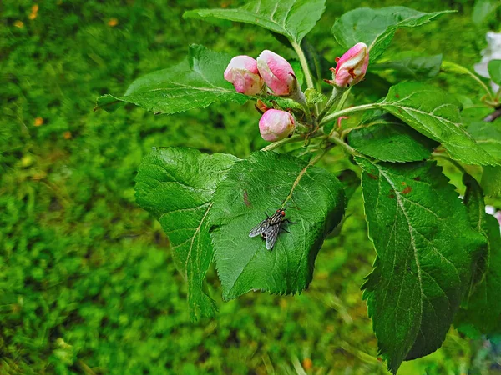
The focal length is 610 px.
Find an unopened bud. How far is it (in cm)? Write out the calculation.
Location: (277, 73)
Edges: (261, 52), (292, 94)
Size in the image = √((292 - 261)² + (94 - 52)²) = 52 px
Actual size ≈ 1.6 cm
Depth = focal length × actual size / size in the image = 610 × 1.6 / 52 = 18.8 cm
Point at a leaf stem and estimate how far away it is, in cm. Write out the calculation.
Location: (347, 112)
Edges: (321, 122), (377, 104)
Size in the image = √((377 - 321)² + (122 - 104)²) = 59 px
Actual size ≈ 2.0 cm
Depth = focal length × actual size / size in the image = 610 × 2.0 / 59 = 20.7 cm
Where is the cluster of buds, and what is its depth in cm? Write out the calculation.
Location: (286, 83)
Edges: (238, 92), (366, 65)
Size in the image = √((366 - 238)² + (92 - 65)²) = 131 px
Actual size ≈ 4.0 cm
Depth = focal length × actual size / size in the image = 610 × 4.0 / 131 = 18.6 cm
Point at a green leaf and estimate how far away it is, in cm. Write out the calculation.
Location: (184, 211)
Edges: (174, 147), (200, 316)
Size in the image = √((200 - 174)² + (316 - 147)²) = 171 px
Actual size ≈ 5.7 cm
Depth = focal length × actual size / size in the image = 610 × 5.7 / 171 = 20.3 cm
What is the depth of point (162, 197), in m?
0.205
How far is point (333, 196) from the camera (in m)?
0.187
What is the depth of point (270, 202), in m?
0.181
